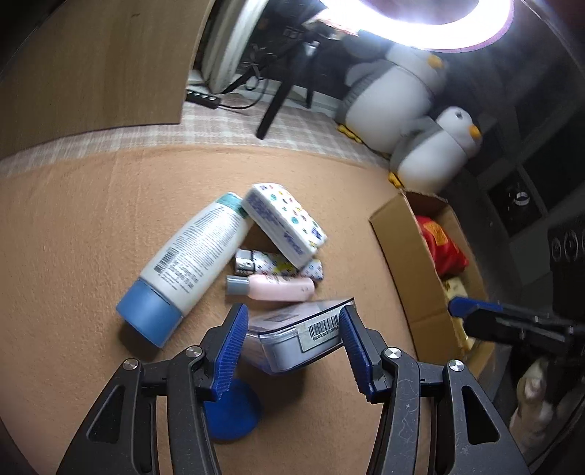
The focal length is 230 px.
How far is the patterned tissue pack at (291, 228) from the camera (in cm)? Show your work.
Real span ≈ 7.4 cm
Endpoints: (253, 184), (314, 255)
Span in the image = √((314 − 253)² + (255 − 184)²) = 94 px
Distance from the camera = focal length × real span ÷ span in the image = 230 × 7.4 ÷ 94 = 18.1 cm
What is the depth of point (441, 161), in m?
0.304
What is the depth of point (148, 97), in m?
0.180
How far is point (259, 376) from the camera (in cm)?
15.3
